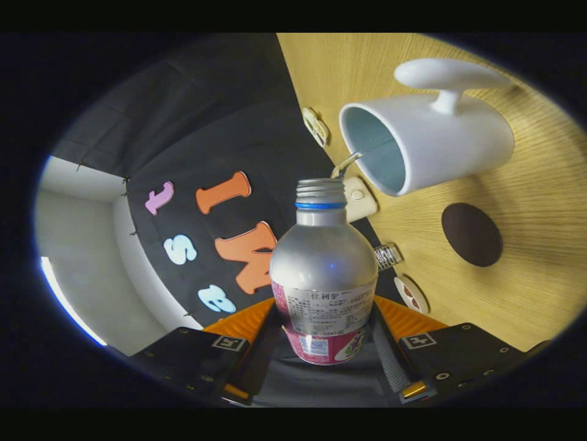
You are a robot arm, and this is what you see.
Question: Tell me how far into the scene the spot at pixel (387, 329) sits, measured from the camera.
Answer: 8.2 centimeters

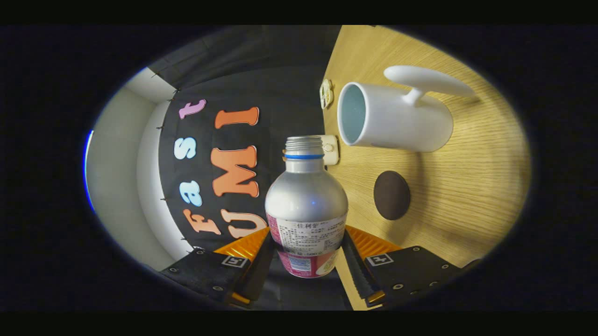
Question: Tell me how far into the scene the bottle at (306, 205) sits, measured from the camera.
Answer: 9.4 centimeters

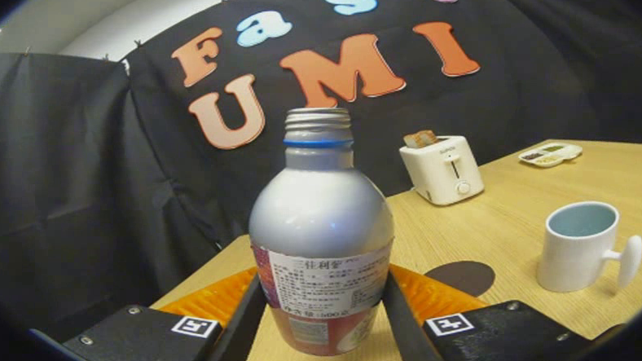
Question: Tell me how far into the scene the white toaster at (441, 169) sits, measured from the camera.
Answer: 46.5 centimeters

